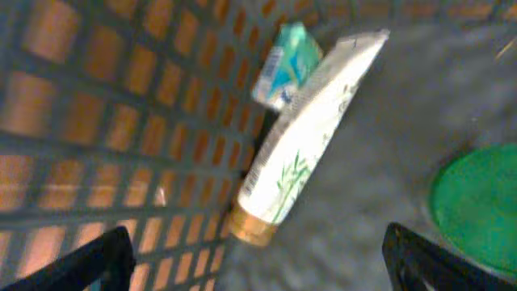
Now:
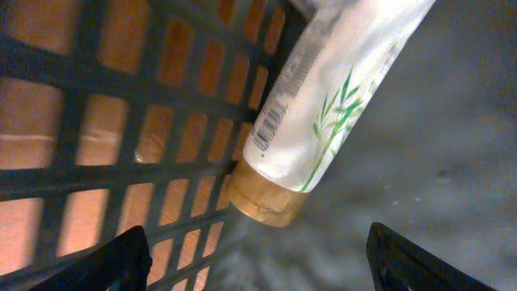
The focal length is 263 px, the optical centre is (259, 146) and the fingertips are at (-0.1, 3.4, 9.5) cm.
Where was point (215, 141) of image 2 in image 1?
[220, 192]
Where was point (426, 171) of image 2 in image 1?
[352, 211]
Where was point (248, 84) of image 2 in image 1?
[241, 157]
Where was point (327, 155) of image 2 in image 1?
[288, 201]
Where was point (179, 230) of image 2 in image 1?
[196, 247]
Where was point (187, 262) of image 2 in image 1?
[200, 272]
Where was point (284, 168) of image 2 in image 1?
[261, 209]
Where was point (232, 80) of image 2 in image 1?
[231, 156]
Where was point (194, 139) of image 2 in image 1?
[208, 191]
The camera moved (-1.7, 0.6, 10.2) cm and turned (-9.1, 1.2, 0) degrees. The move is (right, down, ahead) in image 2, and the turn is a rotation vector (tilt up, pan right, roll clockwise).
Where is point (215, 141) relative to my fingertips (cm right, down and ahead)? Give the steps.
Match in image 1: (220, 192)
Lens distortion: small
With the camera's turn undone = (220, 192) rotated by (9.1, -1.2, 0) degrees = (215, 150)
Disparity in y = 150 - 141 = 9 px, too small to triangulate
Depth by eye ≈ 15.3 cm
Right of the camera = (x - centre x) * depth / focal length = (215 - 259) * 15.3 / 263 = -2.6 cm
Down from the camera = (y - centre y) * depth / focal length = (141 - 146) * 15.3 / 263 = -0.3 cm
From the fingertips = (right, down, depth) - fingertips = (-2.6, -0.3, 15.3) - (-0.1, 3.4, 9.5) = (-2.5, -3.7, 5.8) cm
Between the fingers? no
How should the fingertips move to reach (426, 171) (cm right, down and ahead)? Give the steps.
Match in image 1: (352, 211)
Lens distortion: small
With the camera's turn undone = (352, 211) rotated by (9.1, -1.2, 0) degrees = (344, 168)
Disparity in x = 344 - 426 = -82 px
Pixels from centre = 344 - 259 = 85 px
Depth = (focal length * move right - pixels from centre * move ahead) / disparity = (263 * (-1.7) - 85 * 10.2) / (-82) = (-447.1 - 867) / (-82) = -1314.1 / (-82) = 16.0 cm
Right of the camera ≈ 10.3 cm
Down from the camera ≈ 1.6 cm
From the fingertips = (right, down, depth) - fingertips = (10.3, 1.6, 16.0) - (-0.1, 3.4, 9.5) = (10.4, -1.8, 6.5) cm
Between the fingers? no
